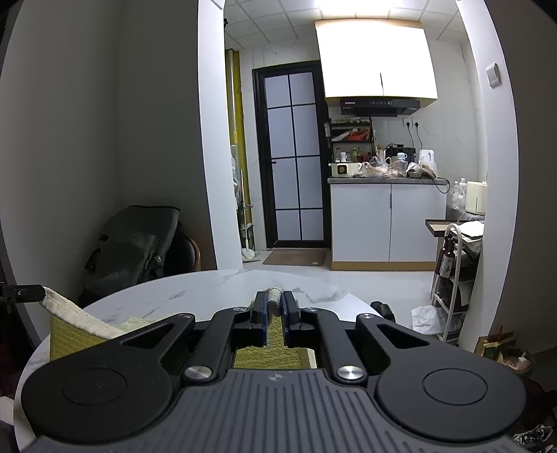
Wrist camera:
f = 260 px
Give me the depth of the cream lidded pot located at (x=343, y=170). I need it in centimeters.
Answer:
around 198.2 centimeters
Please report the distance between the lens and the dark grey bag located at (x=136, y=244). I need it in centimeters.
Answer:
around 79.6 centimeters
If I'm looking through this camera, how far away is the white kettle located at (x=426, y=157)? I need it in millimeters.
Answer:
around 1831 millimeters
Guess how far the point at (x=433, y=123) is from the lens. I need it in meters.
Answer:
around 1.990 meters
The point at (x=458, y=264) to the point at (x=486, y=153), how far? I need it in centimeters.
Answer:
around 164.0 centimeters
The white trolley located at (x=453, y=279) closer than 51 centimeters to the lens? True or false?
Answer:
false
